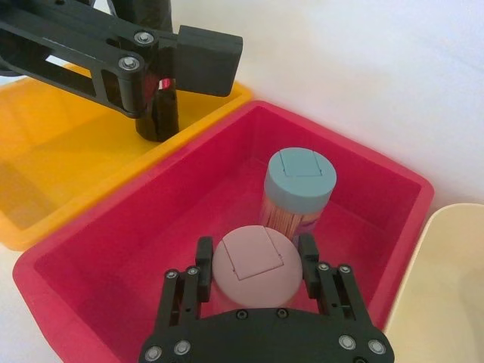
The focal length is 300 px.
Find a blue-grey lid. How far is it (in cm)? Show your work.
Position in the image: (299, 183)
Endpoints: (267, 168), (330, 193)
Size in pixels = sqrt((330 - 267)**2 + (193 - 168)**2) = 68 px
True size ~ 4.6 cm
Distance from the camera = focal length * true size / size in pixels = 300 * 4.6 / 68 = 20.3 cm
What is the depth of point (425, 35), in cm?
19.3
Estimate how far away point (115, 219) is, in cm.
19.8
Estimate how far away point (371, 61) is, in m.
0.223
